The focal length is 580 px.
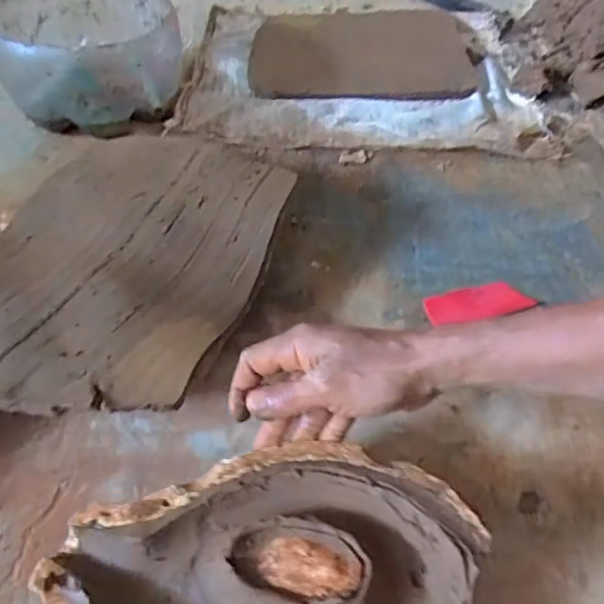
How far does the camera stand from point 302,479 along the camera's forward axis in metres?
0.412

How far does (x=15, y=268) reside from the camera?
534 mm

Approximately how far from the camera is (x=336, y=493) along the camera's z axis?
1.336ft

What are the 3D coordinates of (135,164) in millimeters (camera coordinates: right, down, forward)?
(-180, -148, 635)

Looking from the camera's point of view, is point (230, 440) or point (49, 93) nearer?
point (230, 440)

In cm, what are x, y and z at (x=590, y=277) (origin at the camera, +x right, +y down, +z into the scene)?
(31.7, -2.7, 63.3)

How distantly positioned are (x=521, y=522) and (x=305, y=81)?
0.776 m

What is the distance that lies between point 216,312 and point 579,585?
1.181 feet

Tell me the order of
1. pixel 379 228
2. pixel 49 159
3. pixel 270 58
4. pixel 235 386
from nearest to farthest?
pixel 235 386, pixel 379 228, pixel 49 159, pixel 270 58

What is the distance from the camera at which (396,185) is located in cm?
73.5

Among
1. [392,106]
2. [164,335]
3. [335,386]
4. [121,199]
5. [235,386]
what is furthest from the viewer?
[392,106]

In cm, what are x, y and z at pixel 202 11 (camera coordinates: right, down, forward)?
(-18.3, -53.8, 109.2)

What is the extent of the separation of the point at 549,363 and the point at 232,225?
33.8 cm

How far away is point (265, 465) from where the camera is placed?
42.1 centimetres

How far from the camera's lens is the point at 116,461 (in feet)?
1.572

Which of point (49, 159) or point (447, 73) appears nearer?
point (49, 159)

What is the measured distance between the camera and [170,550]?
0.393m

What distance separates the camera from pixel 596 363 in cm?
32.3

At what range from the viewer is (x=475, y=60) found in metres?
0.955

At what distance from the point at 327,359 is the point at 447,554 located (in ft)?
0.497

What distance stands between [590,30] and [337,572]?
92.5 cm

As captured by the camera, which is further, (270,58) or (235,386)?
(270,58)

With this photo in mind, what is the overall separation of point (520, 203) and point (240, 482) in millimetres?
502
